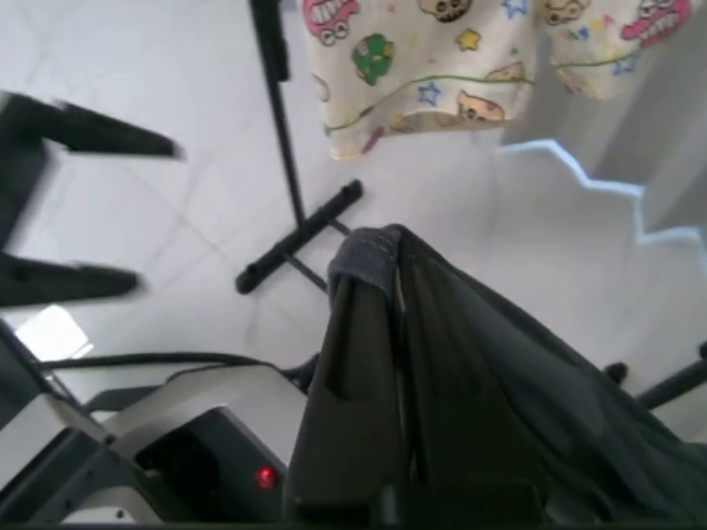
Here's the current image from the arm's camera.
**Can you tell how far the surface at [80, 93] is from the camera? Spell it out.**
One hundred forty-one centimetres

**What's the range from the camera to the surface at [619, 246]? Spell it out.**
One hundred eight centimetres

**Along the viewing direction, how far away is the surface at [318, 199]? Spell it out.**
One hundred twenty-one centimetres

